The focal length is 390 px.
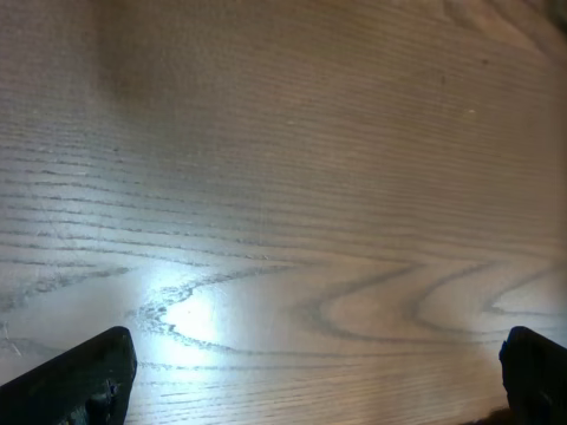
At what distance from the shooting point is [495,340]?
1.268 ft

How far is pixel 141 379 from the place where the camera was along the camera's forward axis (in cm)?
26.6

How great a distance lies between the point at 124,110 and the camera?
210 millimetres

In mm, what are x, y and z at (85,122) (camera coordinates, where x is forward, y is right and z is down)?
(206, -102, -47)

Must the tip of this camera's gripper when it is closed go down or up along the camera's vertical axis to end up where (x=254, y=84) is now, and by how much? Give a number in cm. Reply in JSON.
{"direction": "up", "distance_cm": 10.9}

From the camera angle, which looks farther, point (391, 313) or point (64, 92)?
point (391, 313)

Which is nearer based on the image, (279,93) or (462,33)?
(279,93)

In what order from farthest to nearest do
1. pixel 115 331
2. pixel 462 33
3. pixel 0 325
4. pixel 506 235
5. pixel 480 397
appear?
pixel 480 397
pixel 506 235
pixel 462 33
pixel 0 325
pixel 115 331

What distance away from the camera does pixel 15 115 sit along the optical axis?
0.20 m

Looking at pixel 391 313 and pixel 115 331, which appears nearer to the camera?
pixel 115 331

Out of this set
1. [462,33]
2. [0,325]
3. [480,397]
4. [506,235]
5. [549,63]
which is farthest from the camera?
[480,397]

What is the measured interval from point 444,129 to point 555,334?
32.1 centimetres

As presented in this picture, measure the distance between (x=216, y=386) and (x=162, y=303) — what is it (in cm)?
8.4

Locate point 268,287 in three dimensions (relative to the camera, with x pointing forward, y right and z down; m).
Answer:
(0.274, -0.010, 0.053)

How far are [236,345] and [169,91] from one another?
0.587 ft

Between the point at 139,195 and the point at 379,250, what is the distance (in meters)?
0.18

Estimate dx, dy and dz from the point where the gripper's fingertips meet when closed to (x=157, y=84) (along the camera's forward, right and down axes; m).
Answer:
(0.116, -0.074, -0.103)

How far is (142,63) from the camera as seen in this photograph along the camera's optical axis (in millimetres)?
205

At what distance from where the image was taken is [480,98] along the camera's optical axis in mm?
280

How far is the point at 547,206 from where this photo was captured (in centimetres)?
34.5

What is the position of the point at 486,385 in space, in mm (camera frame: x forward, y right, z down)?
(407, 226, 193)

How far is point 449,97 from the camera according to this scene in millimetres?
271

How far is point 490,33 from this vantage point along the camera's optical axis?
0.26 meters

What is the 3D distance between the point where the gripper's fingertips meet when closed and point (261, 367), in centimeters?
22.1

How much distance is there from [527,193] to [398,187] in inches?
5.62

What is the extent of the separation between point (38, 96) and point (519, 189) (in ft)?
1.17

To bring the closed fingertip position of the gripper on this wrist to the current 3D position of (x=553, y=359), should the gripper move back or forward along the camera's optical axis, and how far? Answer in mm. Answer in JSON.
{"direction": "back", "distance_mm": 24}
